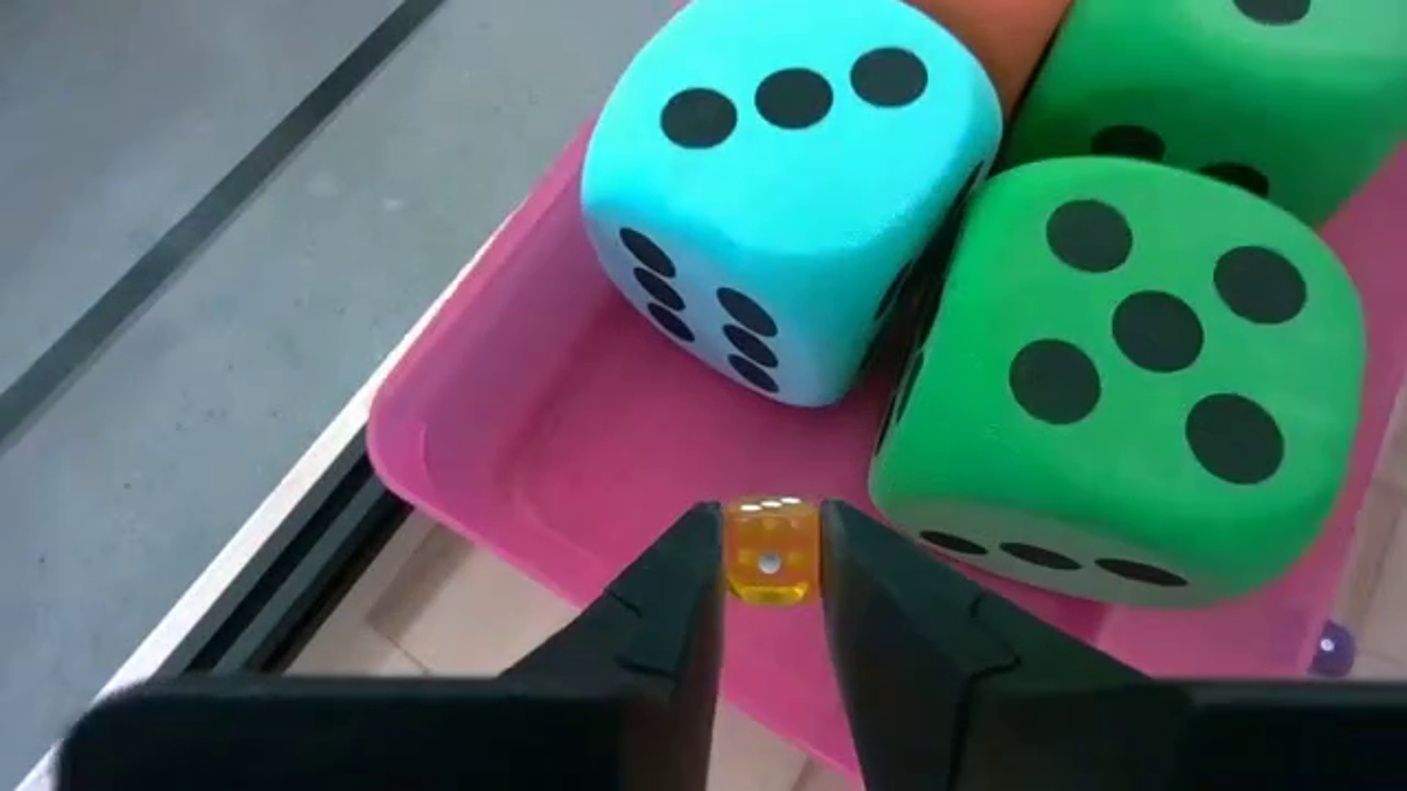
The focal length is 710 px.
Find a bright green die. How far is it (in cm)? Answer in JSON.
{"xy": [1111, 458], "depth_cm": 12.7}
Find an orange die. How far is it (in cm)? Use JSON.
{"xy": [770, 524], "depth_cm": 10.3}
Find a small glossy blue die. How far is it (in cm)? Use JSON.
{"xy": [799, 132], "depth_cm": 15.2}
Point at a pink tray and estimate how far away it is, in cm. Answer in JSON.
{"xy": [559, 429], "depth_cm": 22.0}
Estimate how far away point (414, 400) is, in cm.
17.3
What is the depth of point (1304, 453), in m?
0.13
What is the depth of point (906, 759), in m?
0.07
